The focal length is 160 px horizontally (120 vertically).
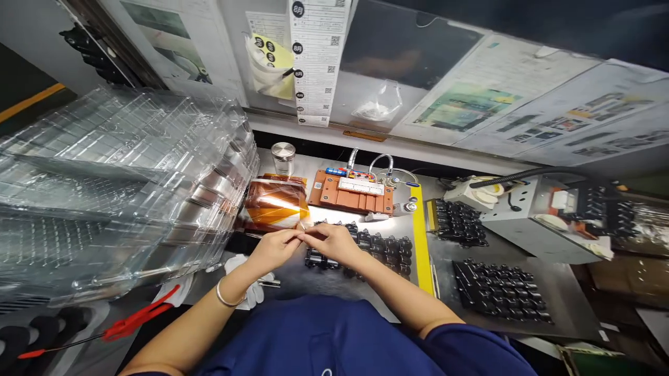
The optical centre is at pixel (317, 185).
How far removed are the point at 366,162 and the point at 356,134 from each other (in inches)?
6.87

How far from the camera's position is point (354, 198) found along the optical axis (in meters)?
0.588

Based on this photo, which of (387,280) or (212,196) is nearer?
(387,280)

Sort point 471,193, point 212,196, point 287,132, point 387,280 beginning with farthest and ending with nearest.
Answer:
point 471,193, point 287,132, point 212,196, point 387,280

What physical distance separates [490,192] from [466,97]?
0.564 metres

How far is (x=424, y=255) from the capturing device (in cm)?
60.9

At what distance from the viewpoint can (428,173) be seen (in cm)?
80.8

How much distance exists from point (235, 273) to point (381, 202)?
506mm

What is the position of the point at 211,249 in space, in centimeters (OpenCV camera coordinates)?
(-25.9, 20.9, 40.3)

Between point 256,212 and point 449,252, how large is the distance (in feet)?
2.500

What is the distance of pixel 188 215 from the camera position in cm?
29.8

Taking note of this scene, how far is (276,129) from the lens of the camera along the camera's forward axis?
1.851 ft

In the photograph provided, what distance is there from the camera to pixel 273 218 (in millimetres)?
506

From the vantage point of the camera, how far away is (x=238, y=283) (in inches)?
10.29

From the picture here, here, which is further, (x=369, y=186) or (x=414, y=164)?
(x=414, y=164)

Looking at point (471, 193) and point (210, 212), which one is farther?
point (471, 193)

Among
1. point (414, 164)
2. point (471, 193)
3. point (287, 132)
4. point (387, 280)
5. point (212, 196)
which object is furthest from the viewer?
point (414, 164)

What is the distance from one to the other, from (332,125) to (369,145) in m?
0.159

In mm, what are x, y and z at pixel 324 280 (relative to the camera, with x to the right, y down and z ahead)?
(25, 398, 520)

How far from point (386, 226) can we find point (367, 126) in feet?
3.883

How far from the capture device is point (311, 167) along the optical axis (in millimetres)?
704

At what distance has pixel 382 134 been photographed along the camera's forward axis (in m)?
0.538

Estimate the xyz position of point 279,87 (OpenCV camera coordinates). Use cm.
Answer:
(-8.6, -30.1, 38.1)
